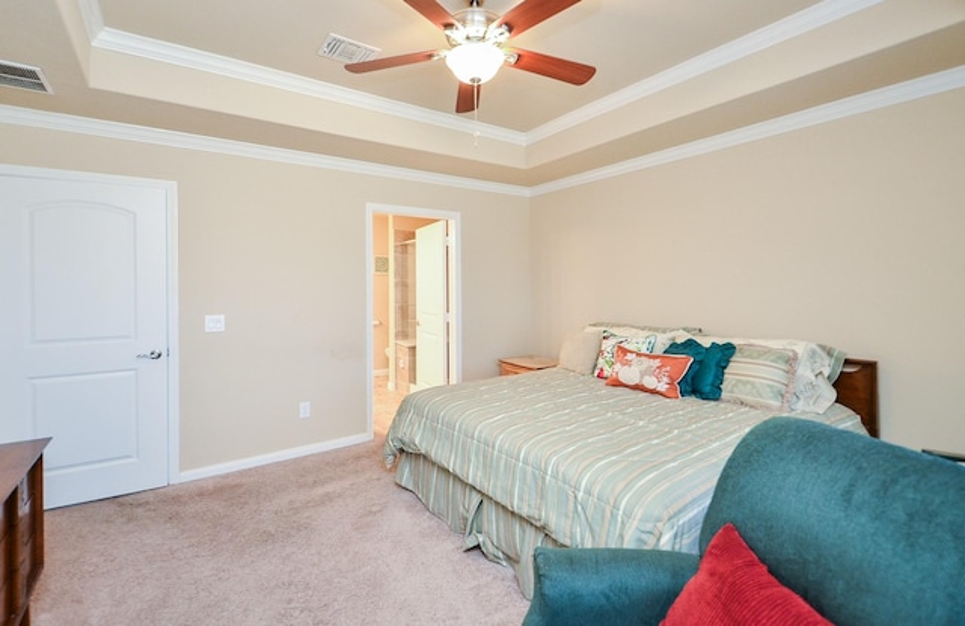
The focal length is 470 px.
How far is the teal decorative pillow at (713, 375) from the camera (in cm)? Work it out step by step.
Endpoints: (721, 343), (703, 400)
Real size ≈ 36.6 cm
Size in pixels = √((721 - 703)² + (400 - 343)²) = 60 px
Distance = focal length × real size / size in pixels = 470 × 36.6 / 60 = 286.7 cm
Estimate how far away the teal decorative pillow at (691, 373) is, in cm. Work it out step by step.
Endpoints: (686, 340), (686, 396)
Real size ≈ 36.2 cm
Size in pixels = 396 - 340 = 56 px
Distance = focal length × real size / size in pixels = 470 × 36.2 / 56 = 303.8 cm
